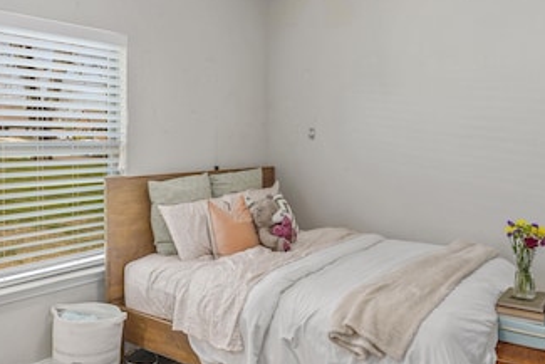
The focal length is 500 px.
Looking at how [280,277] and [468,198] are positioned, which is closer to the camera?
[280,277]

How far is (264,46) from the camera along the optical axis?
4466 mm

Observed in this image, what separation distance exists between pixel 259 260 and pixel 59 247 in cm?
117

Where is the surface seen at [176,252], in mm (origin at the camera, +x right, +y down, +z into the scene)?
(-603, 438, 3327)

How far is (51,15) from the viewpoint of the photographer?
2872mm

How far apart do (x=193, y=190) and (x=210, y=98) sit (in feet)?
2.68

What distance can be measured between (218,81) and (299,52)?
2.55ft

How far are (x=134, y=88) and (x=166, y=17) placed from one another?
0.60 m

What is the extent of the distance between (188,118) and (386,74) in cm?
154

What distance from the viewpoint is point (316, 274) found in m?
2.78

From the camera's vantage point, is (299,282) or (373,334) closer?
(373,334)

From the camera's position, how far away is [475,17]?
334 centimetres

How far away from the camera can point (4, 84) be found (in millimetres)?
2739

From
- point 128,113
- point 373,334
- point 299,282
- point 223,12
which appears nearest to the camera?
point 373,334

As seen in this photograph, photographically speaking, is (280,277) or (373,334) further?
(280,277)

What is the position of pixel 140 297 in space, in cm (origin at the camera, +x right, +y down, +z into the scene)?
(-77, 67, 310)

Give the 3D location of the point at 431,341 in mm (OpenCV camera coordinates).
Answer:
(642, 630, 2063)

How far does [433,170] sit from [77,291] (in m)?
2.49

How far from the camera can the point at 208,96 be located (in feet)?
12.9

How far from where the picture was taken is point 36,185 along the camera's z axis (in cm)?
292

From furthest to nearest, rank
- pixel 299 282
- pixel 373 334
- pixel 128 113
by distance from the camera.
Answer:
pixel 128 113
pixel 299 282
pixel 373 334

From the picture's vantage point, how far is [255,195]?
12.0 ft

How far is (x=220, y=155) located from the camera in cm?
408
